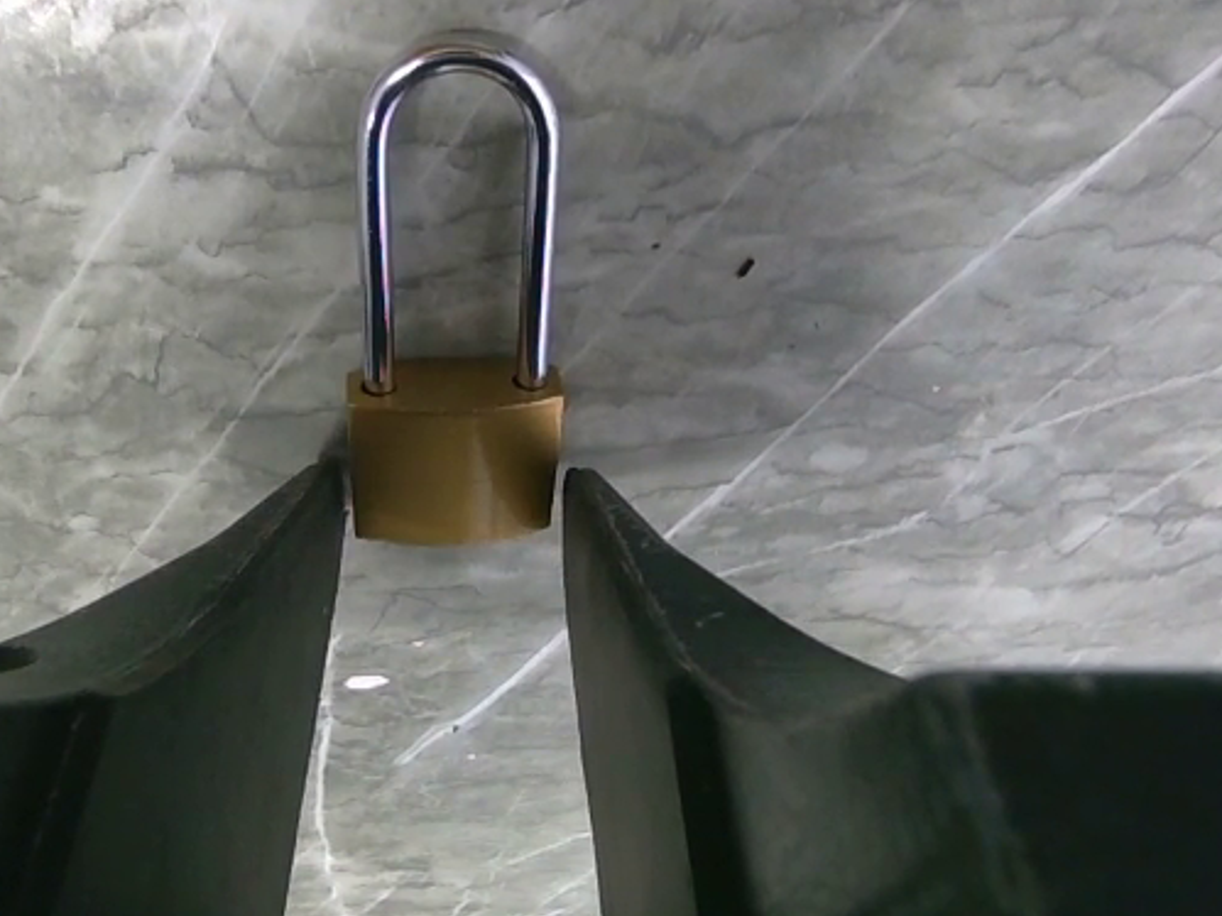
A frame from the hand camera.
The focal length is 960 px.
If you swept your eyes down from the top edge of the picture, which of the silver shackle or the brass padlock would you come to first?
the silver shackle
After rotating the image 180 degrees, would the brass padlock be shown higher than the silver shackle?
yes
